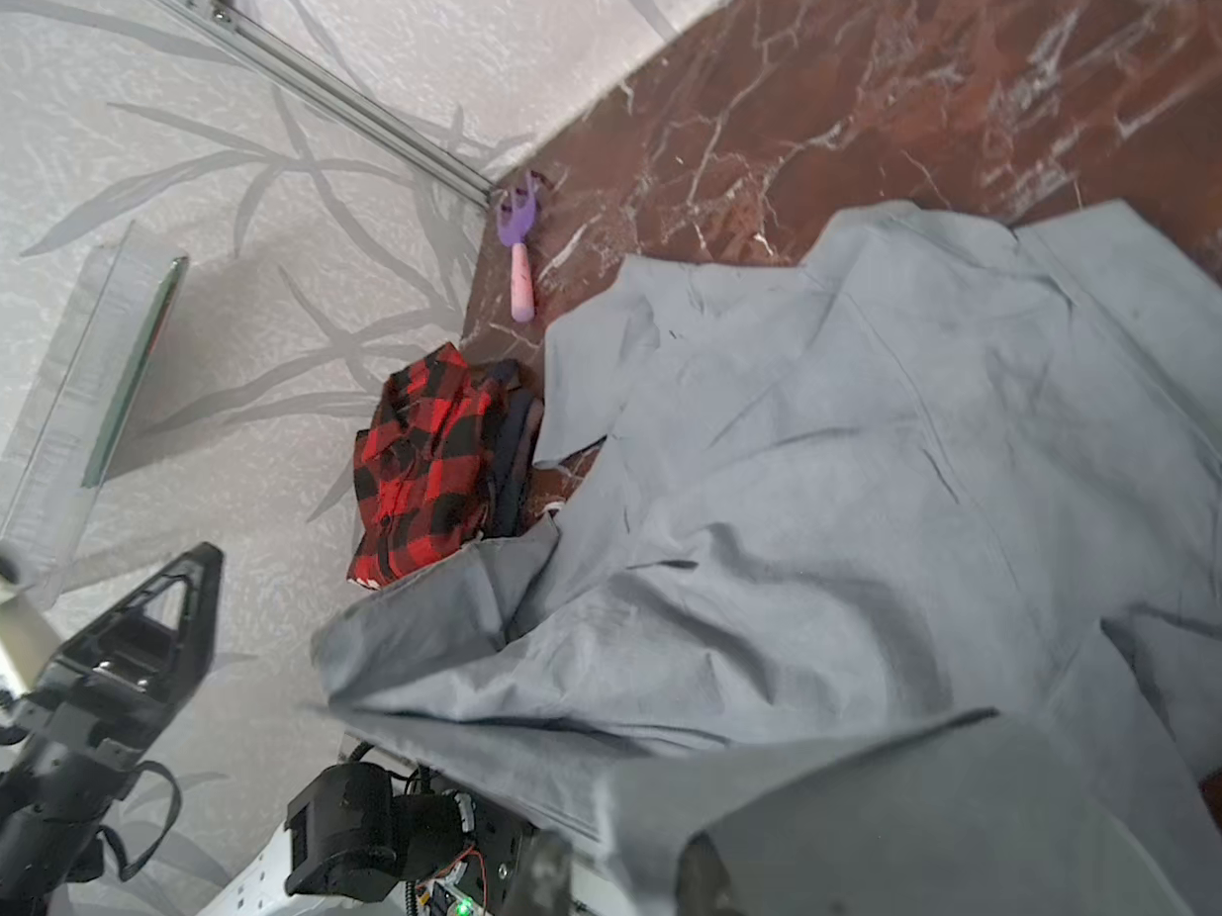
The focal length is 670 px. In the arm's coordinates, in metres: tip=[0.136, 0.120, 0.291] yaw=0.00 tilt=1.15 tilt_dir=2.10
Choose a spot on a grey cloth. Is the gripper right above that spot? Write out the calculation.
Grey cloth: at (964, 450)
Spot straight below the gripper: (1132, 823)
Gap right in the picture ≈ -0.025 m
Gap up in the picture ≈ 0.164 m
Picture right, in the arm's axes = (cos(yaw), sin(yaw)) = (cos(0.00), sin(0.00)) = (1.000, 0.000)
Picture up, in the arm's axes = (-sin(yaw), cos(yaw)) = (0.000, 1.000)
Move = gap right × picture right + gap up × picture up = -0.025 × (1.000, 0.000) + 0.164 × (0.000, 1.000) = (-0.025, 0.164) m
Goal = tip + move = (0.136, 0.120) + (-0.025, 0.164) = (0.111, 0.284) m
Distance to move = √((-0.025)² + 0.164²) = 0.166 m
Lined up (within 0.02 m)? 0.166 ≥ 0.02, so no
